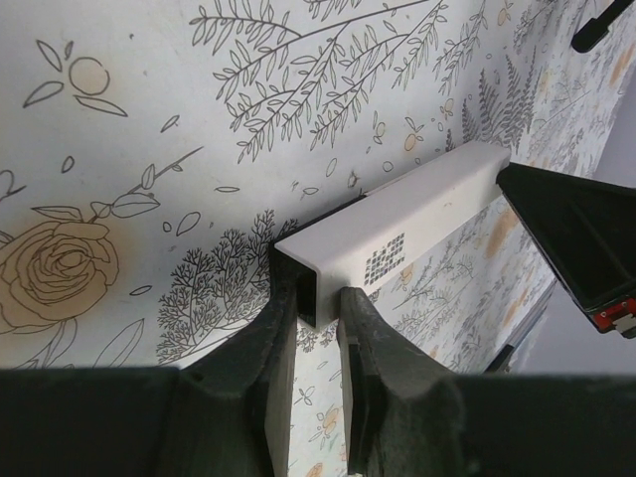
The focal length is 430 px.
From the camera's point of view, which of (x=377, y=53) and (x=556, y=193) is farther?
(x=556, y=193)

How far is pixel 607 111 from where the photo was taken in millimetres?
517

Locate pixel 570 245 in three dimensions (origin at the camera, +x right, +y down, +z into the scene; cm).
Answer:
(12.7, 0.4, 21.0)

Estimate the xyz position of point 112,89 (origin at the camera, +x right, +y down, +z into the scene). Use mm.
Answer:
(-44, -32, 93)

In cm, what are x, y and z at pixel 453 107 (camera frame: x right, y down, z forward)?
(6.7, -6.5, 21.1)

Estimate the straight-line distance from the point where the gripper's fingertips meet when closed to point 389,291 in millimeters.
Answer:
95

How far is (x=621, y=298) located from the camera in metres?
0.197

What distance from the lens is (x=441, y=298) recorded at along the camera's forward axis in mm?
307

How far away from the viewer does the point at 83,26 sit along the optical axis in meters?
0.084

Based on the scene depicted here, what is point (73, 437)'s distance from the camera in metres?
0.036

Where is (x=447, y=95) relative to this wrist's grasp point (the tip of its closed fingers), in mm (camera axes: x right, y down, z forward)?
(60, -88, 54)

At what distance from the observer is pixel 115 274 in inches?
4.30

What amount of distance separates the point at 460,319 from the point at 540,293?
35.4 centimetres

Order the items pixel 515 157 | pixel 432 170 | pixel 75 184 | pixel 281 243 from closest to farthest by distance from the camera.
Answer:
pixel 75 184, pixel 281 243, pixel 432 170, pixel 515 157

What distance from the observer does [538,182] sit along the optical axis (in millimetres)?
214

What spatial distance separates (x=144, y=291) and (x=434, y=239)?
0.406ft

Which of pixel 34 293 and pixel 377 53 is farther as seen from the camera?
pixel 377 53

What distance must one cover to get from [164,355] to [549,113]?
0.338 m

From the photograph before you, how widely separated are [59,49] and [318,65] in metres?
0.074

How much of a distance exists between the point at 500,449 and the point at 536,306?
718 millimetres

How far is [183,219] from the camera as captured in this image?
11.8cm

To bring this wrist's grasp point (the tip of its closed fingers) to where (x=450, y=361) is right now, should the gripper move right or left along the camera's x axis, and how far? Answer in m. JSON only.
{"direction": "right", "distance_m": 0.024}

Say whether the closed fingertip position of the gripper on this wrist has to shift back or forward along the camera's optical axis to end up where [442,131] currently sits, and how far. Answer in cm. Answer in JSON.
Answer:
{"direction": "forward", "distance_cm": 6.2}

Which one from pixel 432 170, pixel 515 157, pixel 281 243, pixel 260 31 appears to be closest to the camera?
pixel 260 31

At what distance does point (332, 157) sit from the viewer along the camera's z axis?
0.512 feet

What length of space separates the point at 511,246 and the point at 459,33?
26.6 centimetres
